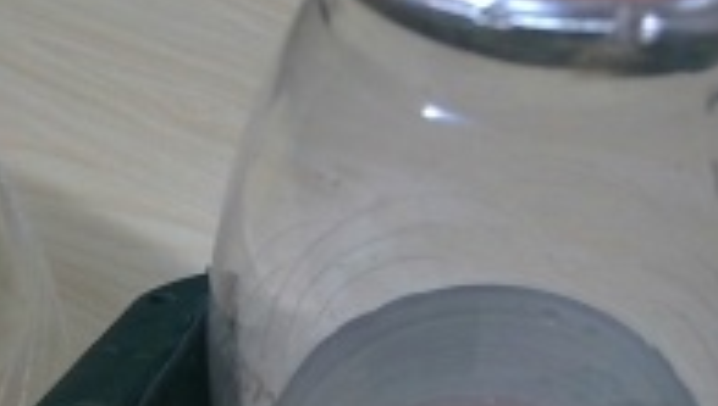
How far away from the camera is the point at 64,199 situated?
331 mm

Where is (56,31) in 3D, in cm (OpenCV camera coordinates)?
(-14.8, -8.4, 41.2)

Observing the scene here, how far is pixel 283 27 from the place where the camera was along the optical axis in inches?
15.62

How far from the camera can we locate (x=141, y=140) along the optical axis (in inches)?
13.80

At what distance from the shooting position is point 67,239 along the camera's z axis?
316mm

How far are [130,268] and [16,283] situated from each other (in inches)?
5.53

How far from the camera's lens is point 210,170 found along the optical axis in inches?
13.14

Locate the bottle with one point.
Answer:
(507, 327)

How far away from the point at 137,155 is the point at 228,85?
0.054 metres

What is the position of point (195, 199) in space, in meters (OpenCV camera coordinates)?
(-0.064, -0.001, 0.323)

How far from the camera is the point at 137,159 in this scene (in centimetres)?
34.3

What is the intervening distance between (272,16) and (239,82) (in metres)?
0.051

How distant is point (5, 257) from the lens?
6.28 inches

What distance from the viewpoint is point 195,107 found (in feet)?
1.188

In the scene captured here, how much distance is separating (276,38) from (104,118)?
0.088 meters
